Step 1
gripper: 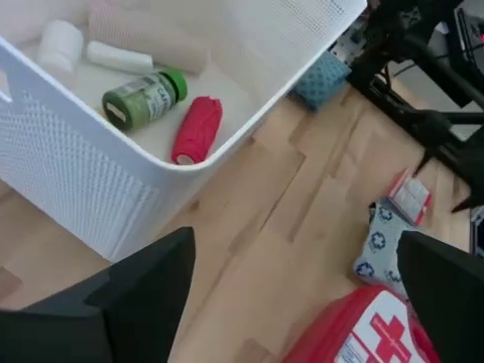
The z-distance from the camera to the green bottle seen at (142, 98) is three hundred ninety-four millimetres.
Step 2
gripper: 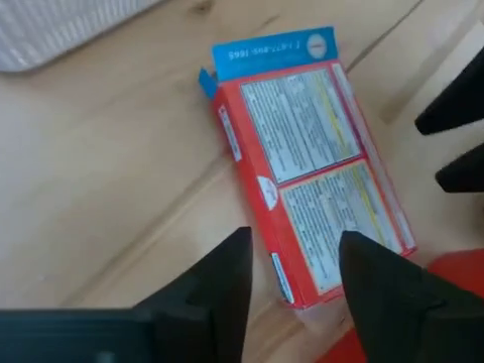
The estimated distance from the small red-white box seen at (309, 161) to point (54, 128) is one hundred twenty millimetres.
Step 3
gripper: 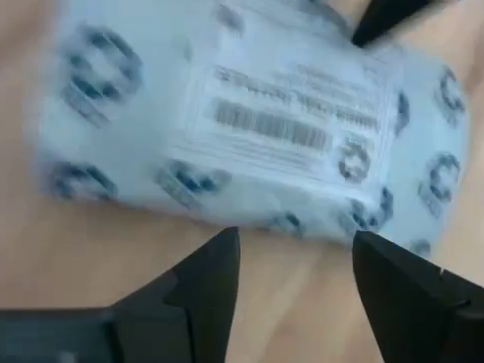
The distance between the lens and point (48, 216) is one hundred seventy-three millimetres.
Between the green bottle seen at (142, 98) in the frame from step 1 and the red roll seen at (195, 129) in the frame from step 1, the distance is seventy-one millimetres.
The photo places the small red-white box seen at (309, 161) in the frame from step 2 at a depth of one hundred sixty-one millimetres.
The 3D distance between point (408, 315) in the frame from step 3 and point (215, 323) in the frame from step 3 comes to forty-three millimetres.
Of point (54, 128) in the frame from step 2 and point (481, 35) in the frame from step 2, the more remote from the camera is point (481, 35) in the frame from step 2.
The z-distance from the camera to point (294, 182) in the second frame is one hundred fifty-six millimetres.
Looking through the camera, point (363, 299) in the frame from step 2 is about eighty-two millimetres away.
